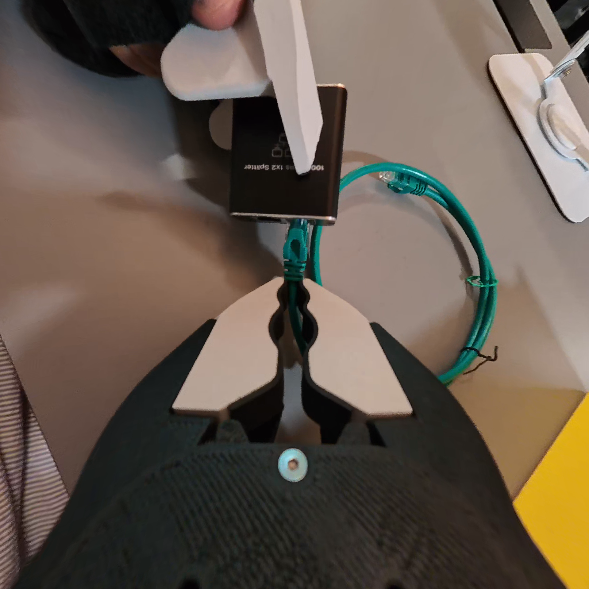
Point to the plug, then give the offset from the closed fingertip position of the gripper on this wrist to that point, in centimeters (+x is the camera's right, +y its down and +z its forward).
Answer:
[295, 247], offset (0.1, -1.7, -1.9)

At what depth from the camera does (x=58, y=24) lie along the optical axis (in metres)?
0.121

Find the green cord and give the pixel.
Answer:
(483, 253)

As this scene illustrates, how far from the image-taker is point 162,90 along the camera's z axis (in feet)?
0.499

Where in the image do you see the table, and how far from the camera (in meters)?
(95, 255), 0.124 meters

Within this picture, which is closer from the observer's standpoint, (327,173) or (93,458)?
(93,458)

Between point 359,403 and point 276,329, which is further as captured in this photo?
point 276,329

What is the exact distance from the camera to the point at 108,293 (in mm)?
123

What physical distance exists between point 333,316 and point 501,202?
0.271 metres

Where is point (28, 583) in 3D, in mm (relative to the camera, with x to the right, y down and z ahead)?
(-42, 46, 39)

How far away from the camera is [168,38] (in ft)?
0.329

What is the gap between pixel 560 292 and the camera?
25.9 cm

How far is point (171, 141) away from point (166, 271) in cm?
8.0

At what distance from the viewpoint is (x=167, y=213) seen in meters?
0.140

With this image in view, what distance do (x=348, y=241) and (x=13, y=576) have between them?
274mm

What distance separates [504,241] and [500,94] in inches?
7.80

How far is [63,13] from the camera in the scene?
11.9 centimetres

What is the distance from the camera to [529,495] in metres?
0.180

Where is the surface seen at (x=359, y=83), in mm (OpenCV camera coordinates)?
(57, -183, 215)

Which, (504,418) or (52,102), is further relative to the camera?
(504,418)
